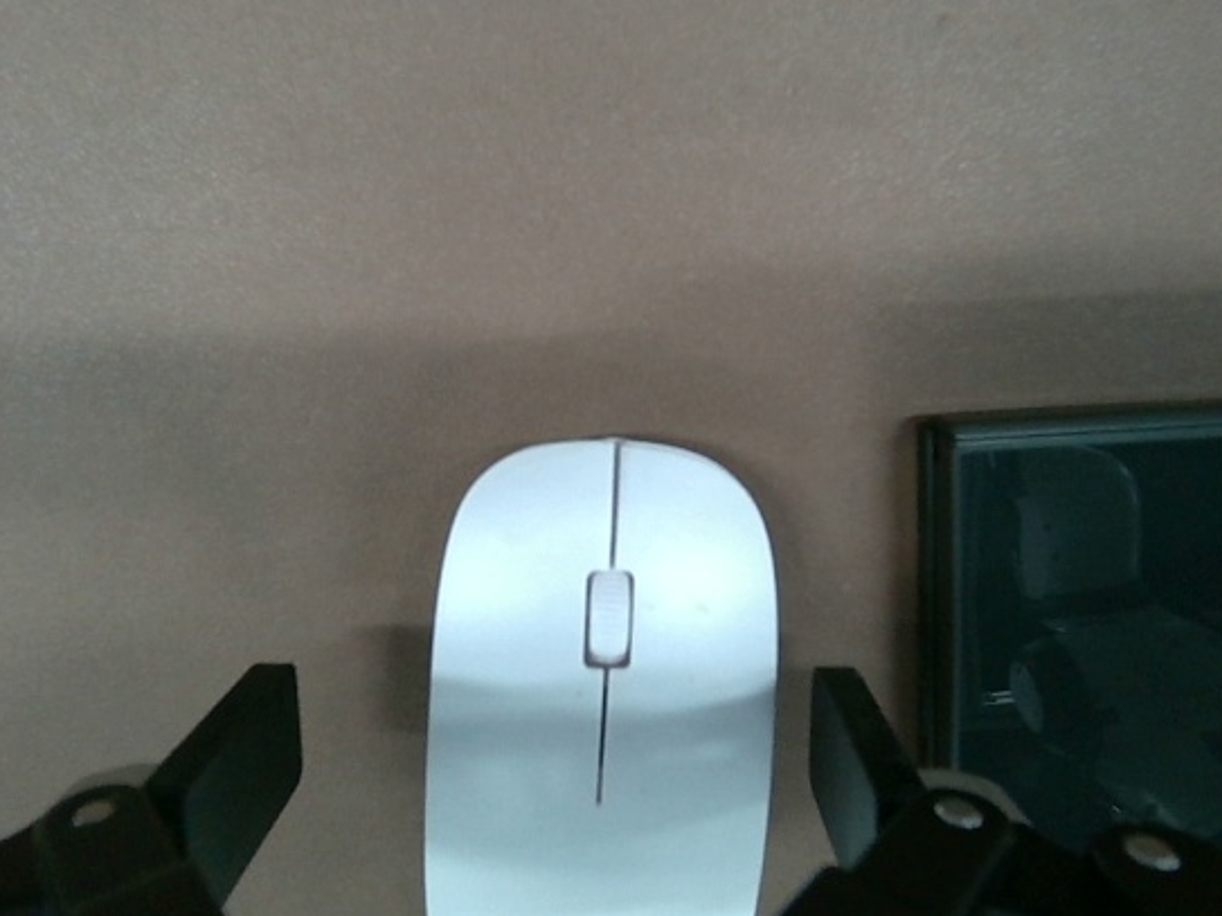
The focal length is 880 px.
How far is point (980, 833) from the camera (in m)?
0.10
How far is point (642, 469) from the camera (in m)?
0.14
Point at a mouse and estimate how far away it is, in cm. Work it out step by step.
Position in the image: (606, 674)
Edge pixels: (430, 678), (775, 678)
Size in pixels = 775 - 430 = 345 px
Physical size: about 5.4 cm
Distance = focal length * physical size / size in pixels = 880 * 5.4 / 345 = 13.8 cm
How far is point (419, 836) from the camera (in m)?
0.16
